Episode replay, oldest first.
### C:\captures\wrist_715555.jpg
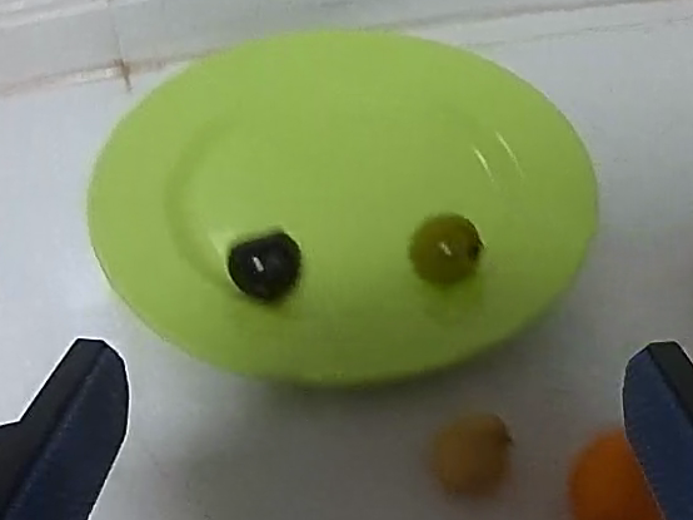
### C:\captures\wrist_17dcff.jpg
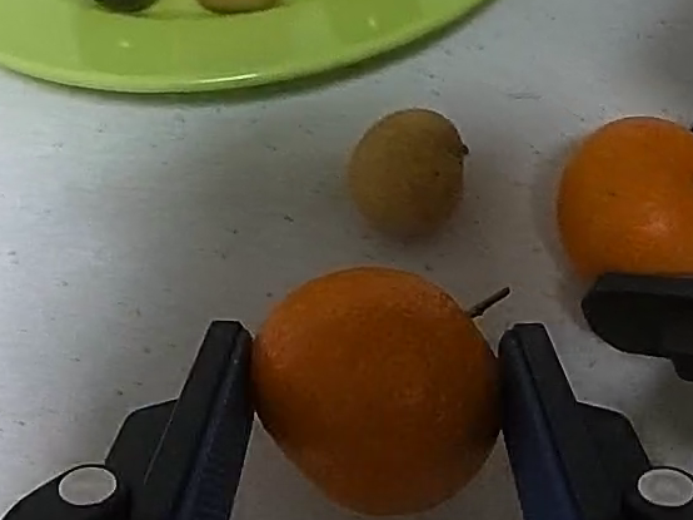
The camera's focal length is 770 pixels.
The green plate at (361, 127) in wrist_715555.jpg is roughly 8.5 inches across.
